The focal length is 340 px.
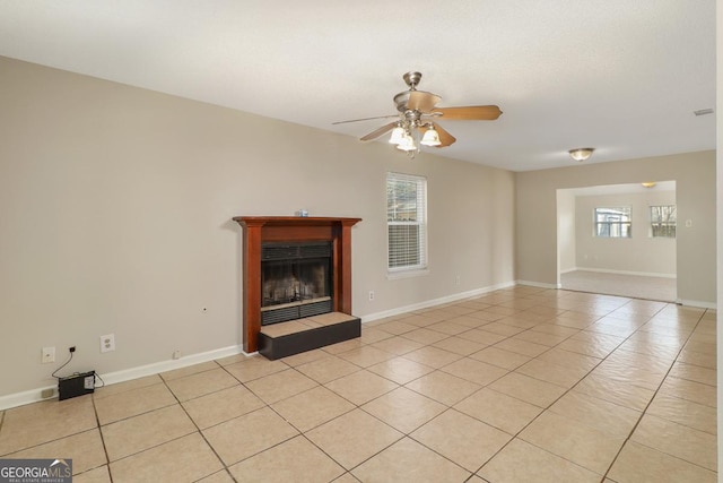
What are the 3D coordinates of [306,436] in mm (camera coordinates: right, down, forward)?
(-335, 1188, 2090)

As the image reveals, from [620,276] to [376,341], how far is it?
26.3 feet

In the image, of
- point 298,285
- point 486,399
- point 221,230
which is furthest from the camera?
point 298,285

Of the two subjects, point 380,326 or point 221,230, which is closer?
point 221,230

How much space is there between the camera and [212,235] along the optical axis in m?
3.33

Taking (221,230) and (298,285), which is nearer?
(221,230)

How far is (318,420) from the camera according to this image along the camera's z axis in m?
2.27

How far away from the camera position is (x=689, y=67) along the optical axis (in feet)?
8.40

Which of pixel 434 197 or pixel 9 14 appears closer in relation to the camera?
pixel 9 14

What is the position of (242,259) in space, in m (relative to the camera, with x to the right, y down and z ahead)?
(-1.23, 0.19, 3.53)

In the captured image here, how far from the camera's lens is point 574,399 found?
250cm

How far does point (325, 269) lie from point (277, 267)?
670mm

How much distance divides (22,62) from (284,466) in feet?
10.7

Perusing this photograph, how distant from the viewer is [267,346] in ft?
11.0

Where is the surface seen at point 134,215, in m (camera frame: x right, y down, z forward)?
(-1.93, -0.22, 2.91)

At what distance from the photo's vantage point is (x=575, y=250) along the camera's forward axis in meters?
10.1

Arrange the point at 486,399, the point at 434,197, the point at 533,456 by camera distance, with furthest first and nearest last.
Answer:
the point at 434,197, the point at 486,399, the point at 533,456

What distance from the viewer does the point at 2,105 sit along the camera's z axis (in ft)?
7.88

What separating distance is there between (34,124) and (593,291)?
8322mm

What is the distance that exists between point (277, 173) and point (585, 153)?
459cm

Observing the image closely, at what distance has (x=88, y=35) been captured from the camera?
7.09ft

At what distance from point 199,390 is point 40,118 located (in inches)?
93.1

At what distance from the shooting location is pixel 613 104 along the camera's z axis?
11.0 ft
